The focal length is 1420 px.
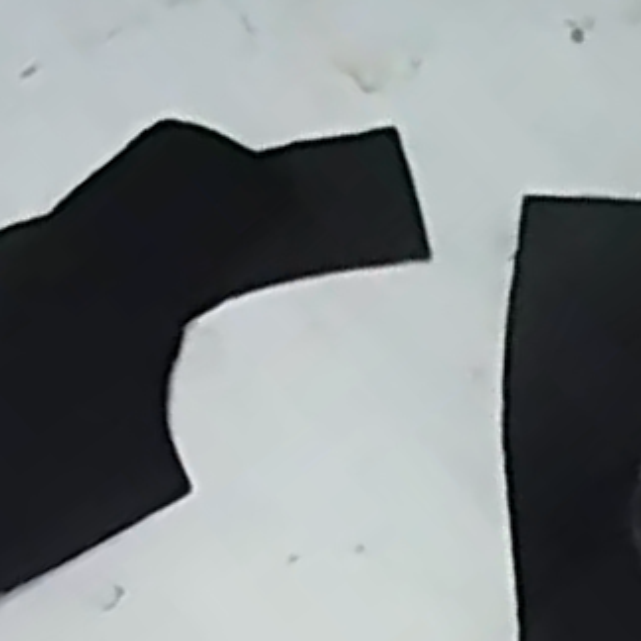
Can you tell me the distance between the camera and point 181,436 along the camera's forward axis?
0.464m

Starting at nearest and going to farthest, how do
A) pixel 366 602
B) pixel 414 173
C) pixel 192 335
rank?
pixel 366 602 < pixel 192 335 < pixel 414 173

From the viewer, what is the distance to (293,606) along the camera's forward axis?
1.400 ft

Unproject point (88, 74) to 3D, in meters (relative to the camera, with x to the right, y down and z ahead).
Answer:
(-0.094, -0.100, 0.586)

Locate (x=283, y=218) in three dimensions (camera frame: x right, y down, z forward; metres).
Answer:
(-0.013, -0.038, 0.530)

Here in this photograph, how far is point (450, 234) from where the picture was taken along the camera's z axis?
52.2 centimetres

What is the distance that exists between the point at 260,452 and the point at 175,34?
216 mm

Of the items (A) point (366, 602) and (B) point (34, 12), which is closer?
(A) point (366, 602)

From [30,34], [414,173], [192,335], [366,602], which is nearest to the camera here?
[366,602]

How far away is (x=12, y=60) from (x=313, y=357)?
198 mm

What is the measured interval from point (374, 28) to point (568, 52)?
8.2cm

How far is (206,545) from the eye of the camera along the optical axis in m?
0.440

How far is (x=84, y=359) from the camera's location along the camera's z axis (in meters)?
0.483

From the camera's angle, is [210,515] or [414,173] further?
[414,173]

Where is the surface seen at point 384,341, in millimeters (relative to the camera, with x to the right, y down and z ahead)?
(22, 7, 492)

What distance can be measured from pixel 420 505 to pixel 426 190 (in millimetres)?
140

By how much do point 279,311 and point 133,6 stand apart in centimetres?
18.0

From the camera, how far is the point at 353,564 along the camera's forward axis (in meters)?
0.435

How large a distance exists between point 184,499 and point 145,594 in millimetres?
35

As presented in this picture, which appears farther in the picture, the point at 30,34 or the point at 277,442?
the point at 30,34

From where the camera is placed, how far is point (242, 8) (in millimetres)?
616

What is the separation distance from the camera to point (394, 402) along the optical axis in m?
0.475

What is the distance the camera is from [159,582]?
0.433 metres
